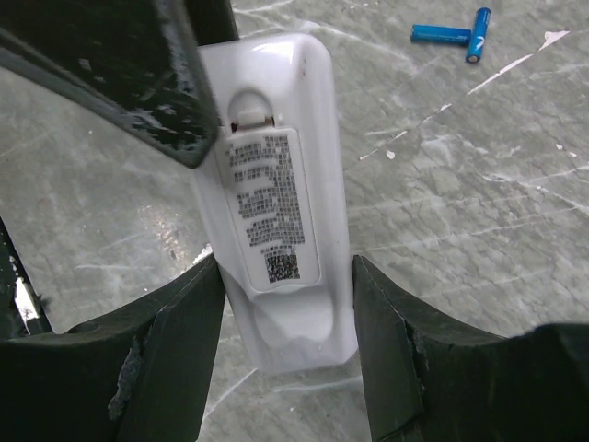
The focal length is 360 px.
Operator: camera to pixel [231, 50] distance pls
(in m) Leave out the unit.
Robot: 0.097
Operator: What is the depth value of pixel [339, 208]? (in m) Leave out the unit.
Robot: 0.113
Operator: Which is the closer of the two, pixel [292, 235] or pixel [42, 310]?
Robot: pixel [292, 235]
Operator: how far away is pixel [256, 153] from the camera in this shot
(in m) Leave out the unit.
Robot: 0.101
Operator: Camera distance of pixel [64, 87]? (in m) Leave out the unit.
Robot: 0.078
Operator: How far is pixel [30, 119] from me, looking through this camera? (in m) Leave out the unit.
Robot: 0.266
